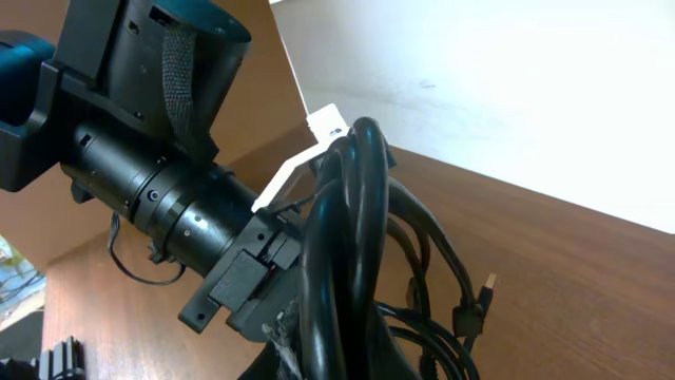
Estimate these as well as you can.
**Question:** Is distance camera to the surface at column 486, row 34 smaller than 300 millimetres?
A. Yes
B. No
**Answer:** B. No

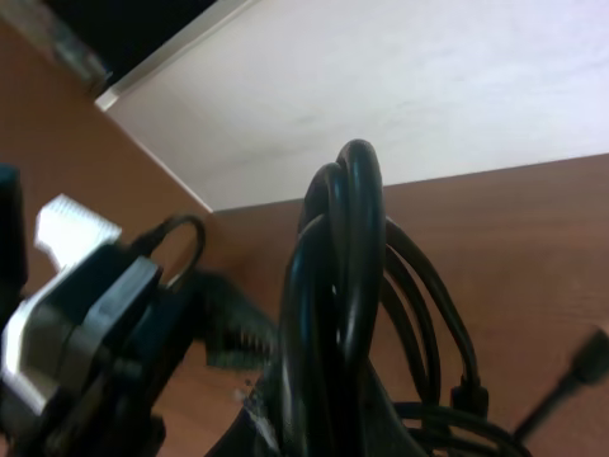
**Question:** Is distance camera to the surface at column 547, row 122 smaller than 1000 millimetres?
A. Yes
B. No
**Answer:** A. Yes

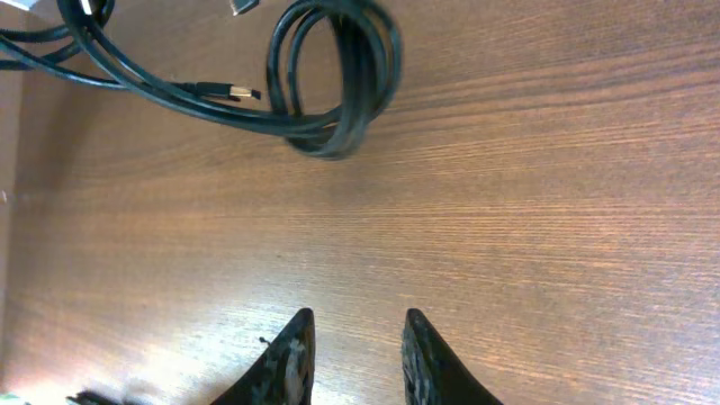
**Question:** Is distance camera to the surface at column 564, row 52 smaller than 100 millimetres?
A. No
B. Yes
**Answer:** A. No

